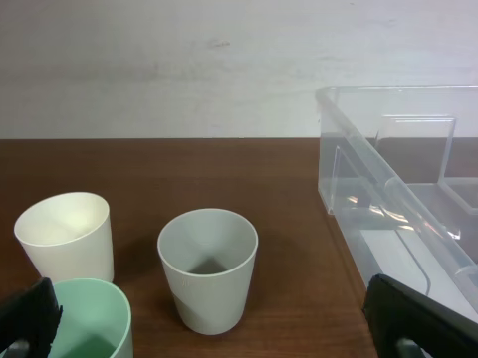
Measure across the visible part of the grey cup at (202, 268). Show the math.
True span ≈ 10.0 cm
Endpoints: (190, 328), (214, 209)
Apparent span = √((214 - 190)² + (328 - 209)²) = 121 px
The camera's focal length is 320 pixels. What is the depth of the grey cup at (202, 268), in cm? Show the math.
Depth = focal length × true span / apparent span = 320 × 10.0 / 121 = 26.4 cm
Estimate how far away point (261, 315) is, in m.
0.286
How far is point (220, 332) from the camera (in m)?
0.268
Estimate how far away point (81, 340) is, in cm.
23.8
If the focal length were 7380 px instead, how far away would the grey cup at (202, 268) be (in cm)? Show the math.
Depth = focal length × true span / apparent span = 7380 × 10.0 / 121 = 609.9 cm
